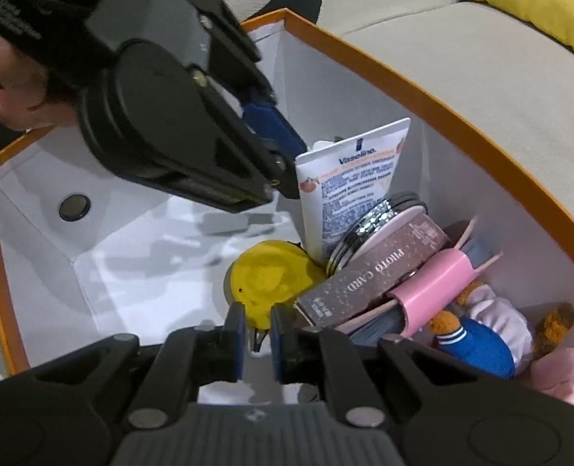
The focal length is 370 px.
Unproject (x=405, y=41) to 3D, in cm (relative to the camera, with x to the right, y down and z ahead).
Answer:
(15.5, -24.2, 40.6)

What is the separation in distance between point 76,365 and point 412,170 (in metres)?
0.19

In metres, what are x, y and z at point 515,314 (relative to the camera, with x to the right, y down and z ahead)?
(0.121, 0.043, 0.163)

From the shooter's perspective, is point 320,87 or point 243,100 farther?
point 320,87

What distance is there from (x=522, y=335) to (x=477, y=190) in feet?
0.26

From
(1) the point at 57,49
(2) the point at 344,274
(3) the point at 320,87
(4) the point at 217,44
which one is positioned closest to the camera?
(1) the point at 57,49

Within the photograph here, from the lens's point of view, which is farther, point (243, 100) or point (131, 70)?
point (243, 100)

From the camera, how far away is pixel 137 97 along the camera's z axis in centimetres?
8.9

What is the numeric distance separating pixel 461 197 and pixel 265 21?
162mm

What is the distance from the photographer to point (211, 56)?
0.528 ft

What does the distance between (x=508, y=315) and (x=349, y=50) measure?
16.7cm

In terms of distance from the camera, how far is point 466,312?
0.18 m

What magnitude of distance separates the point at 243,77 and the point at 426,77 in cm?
26.9

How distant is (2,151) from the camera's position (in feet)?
0.51

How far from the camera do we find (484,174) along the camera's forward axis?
6.22 inches

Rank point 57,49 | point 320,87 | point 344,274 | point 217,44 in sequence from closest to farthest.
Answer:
point 57,49 < point 217,44 < point 344,274 < point 320,87

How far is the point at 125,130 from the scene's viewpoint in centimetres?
8.7

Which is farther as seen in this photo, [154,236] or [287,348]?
[154,236]

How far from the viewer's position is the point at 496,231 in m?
0.17

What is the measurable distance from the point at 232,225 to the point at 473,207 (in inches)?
6.51

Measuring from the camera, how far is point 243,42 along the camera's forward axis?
17.4 cm

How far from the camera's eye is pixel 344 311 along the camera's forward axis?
17.0 cm

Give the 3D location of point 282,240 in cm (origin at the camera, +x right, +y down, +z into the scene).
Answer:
(-0.3, 0.5, 25.7)
